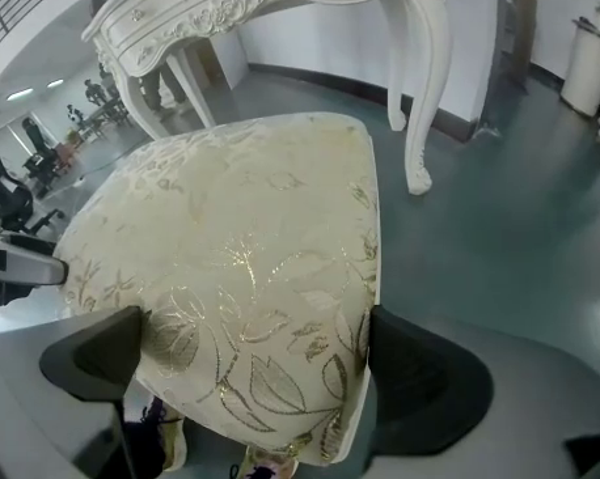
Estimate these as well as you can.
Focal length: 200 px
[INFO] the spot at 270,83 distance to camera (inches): 55.0
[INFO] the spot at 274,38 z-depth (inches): 44.9
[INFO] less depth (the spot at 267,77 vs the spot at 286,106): spot at 286,106
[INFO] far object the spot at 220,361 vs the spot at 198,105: spot at 198,105
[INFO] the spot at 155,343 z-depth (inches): 2.7
